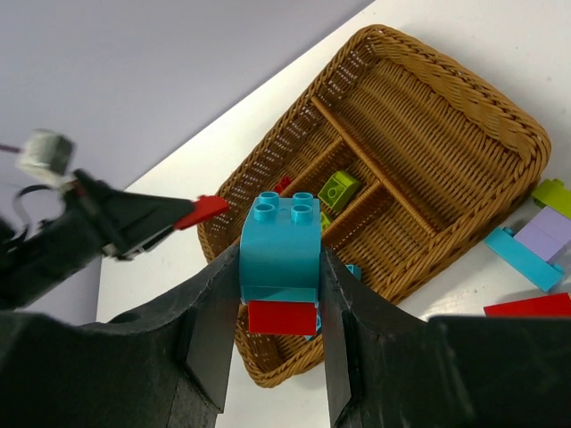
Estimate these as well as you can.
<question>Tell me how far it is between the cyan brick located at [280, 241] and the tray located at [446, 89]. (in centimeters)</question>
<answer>33.6 centimeters</answer>
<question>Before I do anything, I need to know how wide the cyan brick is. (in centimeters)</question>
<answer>3.2 centimeters</answer>
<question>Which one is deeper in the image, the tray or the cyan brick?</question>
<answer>the tray</answer>
